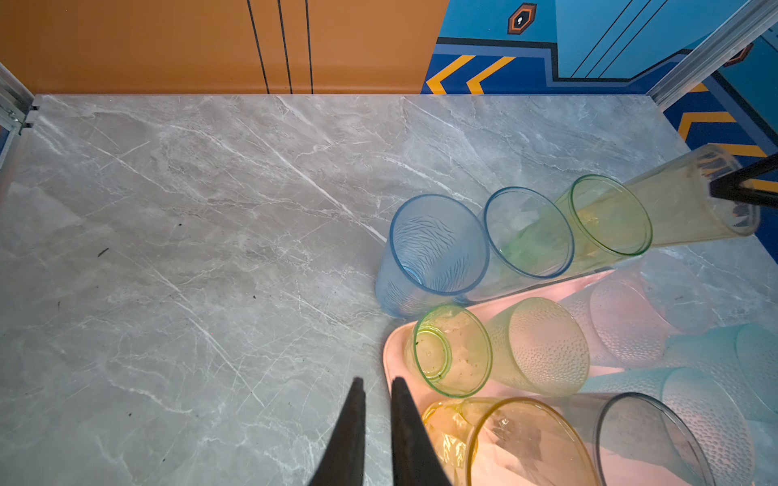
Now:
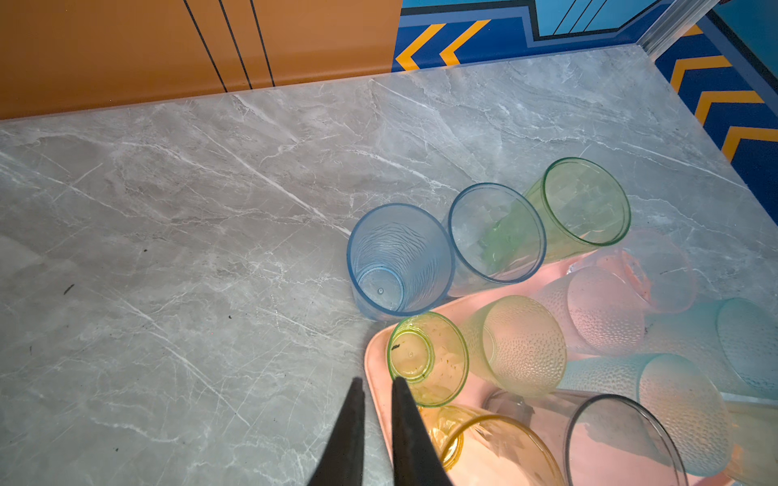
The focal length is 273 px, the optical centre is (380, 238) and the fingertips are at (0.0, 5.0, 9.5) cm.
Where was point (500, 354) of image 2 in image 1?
[526, 350]
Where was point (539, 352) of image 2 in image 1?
[564, 351]
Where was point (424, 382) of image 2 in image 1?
[442, 381]
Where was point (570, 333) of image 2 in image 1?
[592, 341]
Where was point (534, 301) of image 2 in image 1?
[558, 305]
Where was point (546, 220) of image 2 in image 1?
[574, 226]
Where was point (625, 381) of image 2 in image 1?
[647, 390]
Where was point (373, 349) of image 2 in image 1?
[392, 344]
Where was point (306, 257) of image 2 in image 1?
[332, 249]
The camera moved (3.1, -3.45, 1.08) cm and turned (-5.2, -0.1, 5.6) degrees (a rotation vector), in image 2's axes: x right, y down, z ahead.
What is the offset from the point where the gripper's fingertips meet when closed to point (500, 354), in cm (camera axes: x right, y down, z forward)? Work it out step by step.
Same point in image 1: (526, 350)
Lens distortion: small
Corrected for the turn = (526, 350) rotated by (5.2, 0.1, -5.6) degrees = (531, 308)
Parallax in y = 308 − 354 = -46 px
Pixels from centre = 308 − 238 = 70 px
Depth = (focal length × move down − pixels from centre × move ahead) ÷ parallax = (273 × (-3.45) − 70 × 1.08) ÷ (-46) = (-941.85 − 75.6) ÷ (-46) = -1017.45 ÷ (-46) = 22.1 cm
Right of the camera ≈ 9.8 cm
Down from the camera ≈ 8.8 cm
Offset = (right, down, depth) − fingertips = (9.8, 8.8, 22.1) − (0.0, 5.0, 9.5) = (9.8, 3.8, 12.6) cm
Between the fingers? no
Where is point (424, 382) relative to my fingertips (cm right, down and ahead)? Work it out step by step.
Same point in image 1: (442, 381)
Lens distortion: small
Corrected for the turn = (442, 381) rotated by (5.2, 0.1, -5.6) degrees = (452, 345)
Parallax in y = 345 − 382 = -37 px
Pixels from centre = 345 − 238 = 107 px
Depth = (focal length × move down − pixels from centre × move ahead) ÷ parallax = (273 × (-3.45) − 107 × 1.08) ÷ (-37) = (-941.85 − 115.56) ÷ (-37) = -1057.41 ÷ (-37) = 28.6 cm
Right of the camera ≈ 4.6 cm
Down from the camera ≈ 14.2 cm
Offset = (right, down, depth) − fingertips = (4.6, 14.2, 28.6) − (0.0, 5.0, 9.5) = (4.6, 9.2, 19.1) cm
Between the fingers? no
